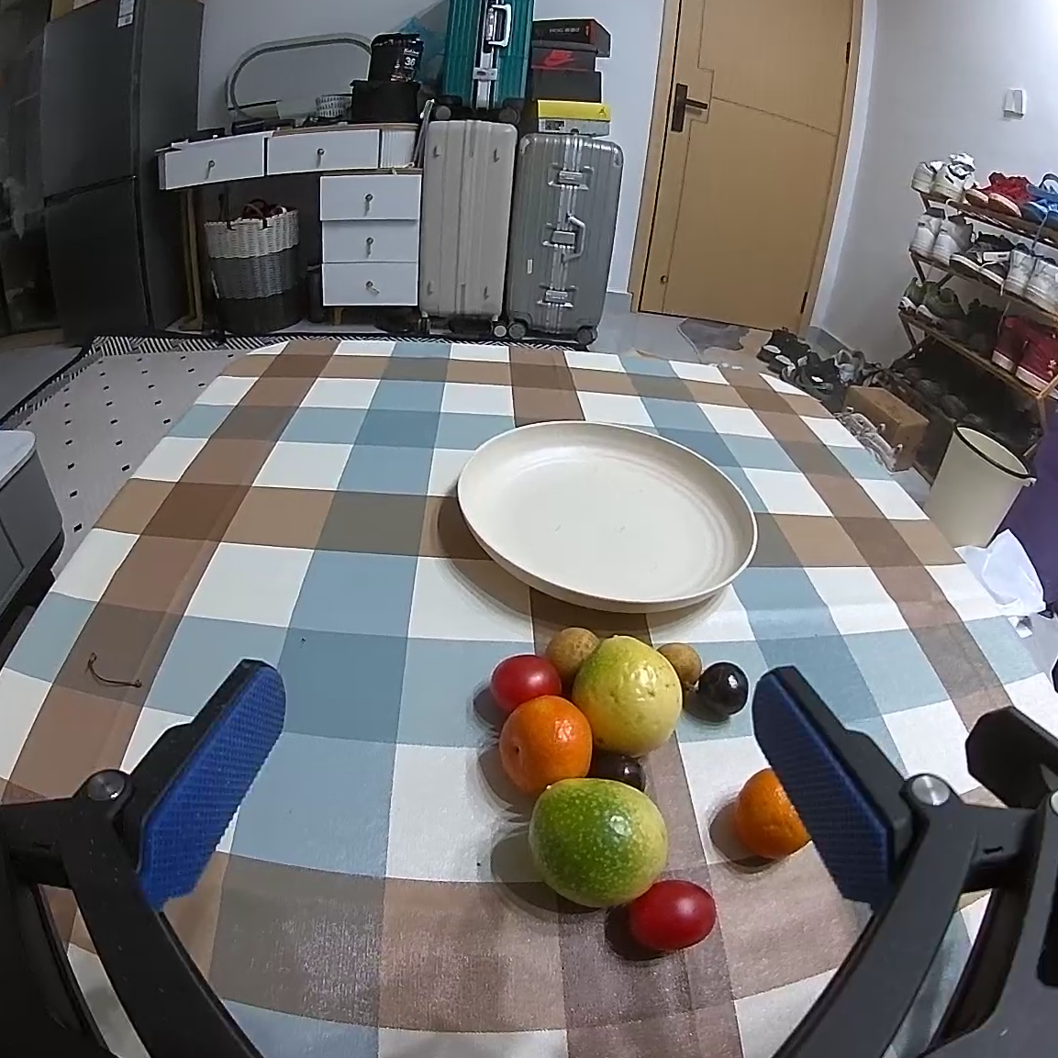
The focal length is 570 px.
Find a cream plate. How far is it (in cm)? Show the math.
Location: (617, 518)
Edge pixels: (458, 494), (755, 540)
Size in the image = sqrt((755 - 458)**2 + (540 - 494)**2) = 301 px
Physical size ~ 19.7 cm
Distance = focal length * physical size / size in the image = 570 * 19.7 / 301 = 37.3 cm
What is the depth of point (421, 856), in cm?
19.1
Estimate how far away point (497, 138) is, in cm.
154.4
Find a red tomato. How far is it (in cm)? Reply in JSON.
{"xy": [673, 916], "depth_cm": 15.4}
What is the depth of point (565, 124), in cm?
161.7
